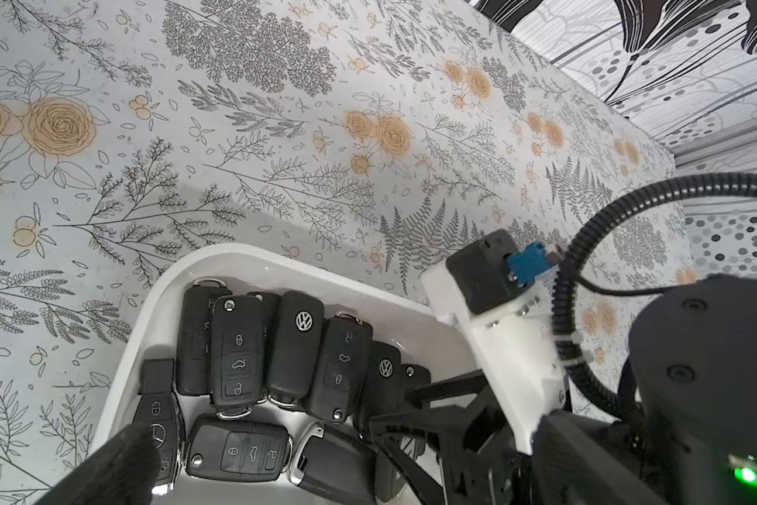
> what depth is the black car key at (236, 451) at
252 mm.
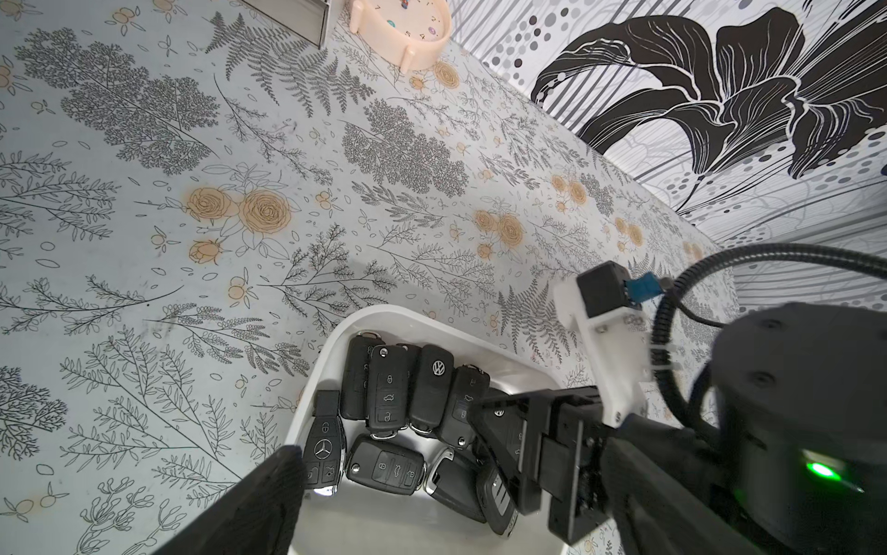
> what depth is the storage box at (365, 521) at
258 mm.
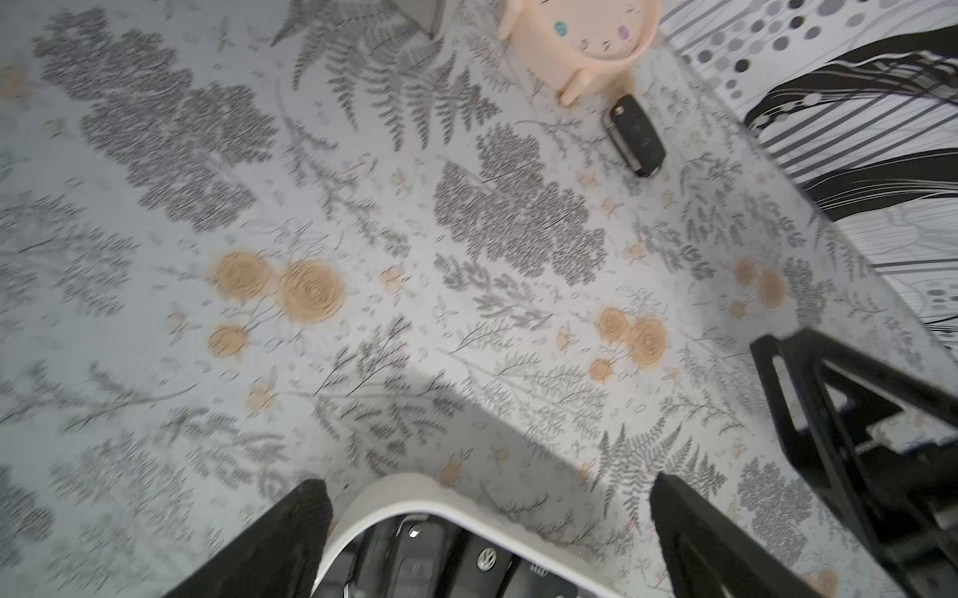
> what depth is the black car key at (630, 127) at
287 mm.
